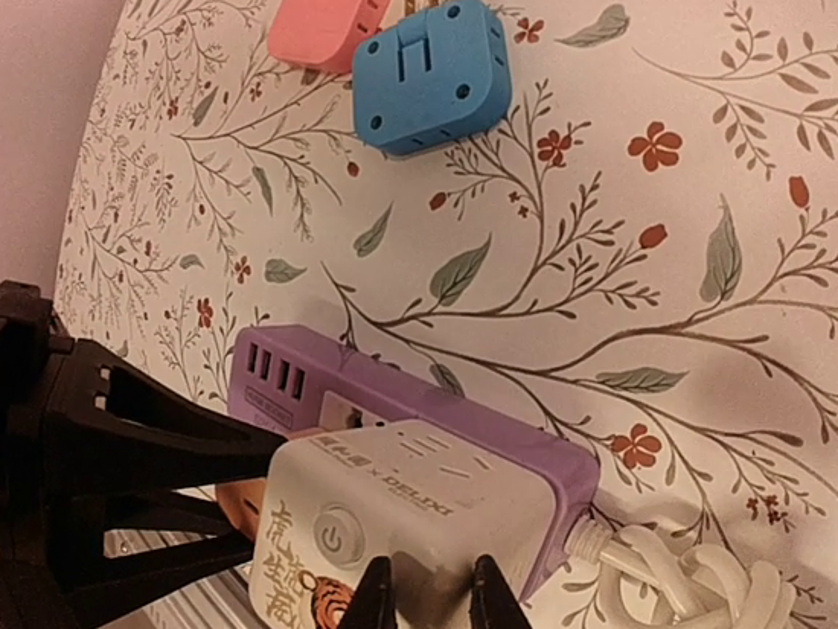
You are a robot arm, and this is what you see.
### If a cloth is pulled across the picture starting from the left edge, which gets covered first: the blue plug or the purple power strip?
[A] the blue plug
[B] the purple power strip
[B] the purple power strip

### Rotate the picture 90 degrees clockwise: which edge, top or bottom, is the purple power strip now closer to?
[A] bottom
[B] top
[B] top

